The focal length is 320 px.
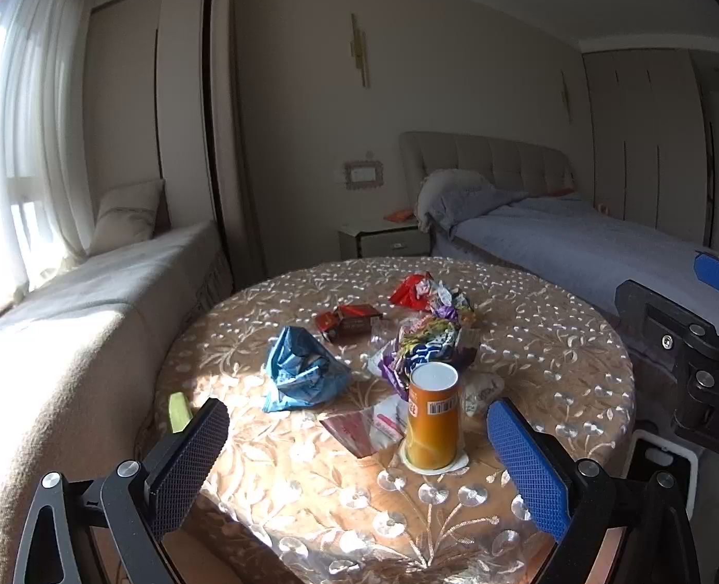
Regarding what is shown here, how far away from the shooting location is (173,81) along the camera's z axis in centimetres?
116.9

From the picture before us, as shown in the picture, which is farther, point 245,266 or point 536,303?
point 245,266

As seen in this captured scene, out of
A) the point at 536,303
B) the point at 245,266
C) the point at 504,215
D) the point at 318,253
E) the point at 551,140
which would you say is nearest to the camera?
the point at 536,303

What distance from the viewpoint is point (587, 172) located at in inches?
108.88

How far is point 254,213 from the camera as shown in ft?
6.009

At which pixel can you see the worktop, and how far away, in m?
[562, 341], 0.403 m

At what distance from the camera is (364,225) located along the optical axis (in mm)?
2022

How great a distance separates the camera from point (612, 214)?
274.6 centimetres

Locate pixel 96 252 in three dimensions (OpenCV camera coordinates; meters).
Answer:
(-1.236, -0.215, 1.122)

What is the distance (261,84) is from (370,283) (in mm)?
1751

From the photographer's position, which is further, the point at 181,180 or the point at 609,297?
the point at 181,180

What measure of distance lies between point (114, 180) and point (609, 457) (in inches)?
79.89

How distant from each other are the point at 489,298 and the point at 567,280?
2.382 feet

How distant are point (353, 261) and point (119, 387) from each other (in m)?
0.671

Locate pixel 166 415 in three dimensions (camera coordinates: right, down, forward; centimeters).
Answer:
(-23.5, 14.6, 31.6)

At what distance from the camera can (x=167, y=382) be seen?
38.0 cm

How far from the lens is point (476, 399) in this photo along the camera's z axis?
0.288m

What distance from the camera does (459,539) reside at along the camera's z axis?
0.172 meters
